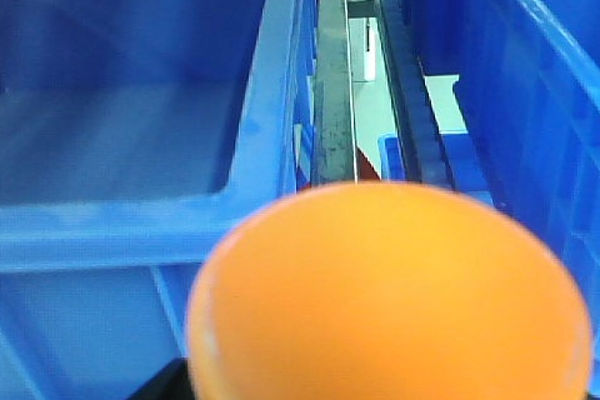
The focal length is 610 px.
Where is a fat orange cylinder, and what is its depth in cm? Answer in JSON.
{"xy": [390, 324], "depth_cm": 7.3}
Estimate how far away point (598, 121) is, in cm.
28.7
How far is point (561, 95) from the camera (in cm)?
33.1
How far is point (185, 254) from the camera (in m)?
0.202
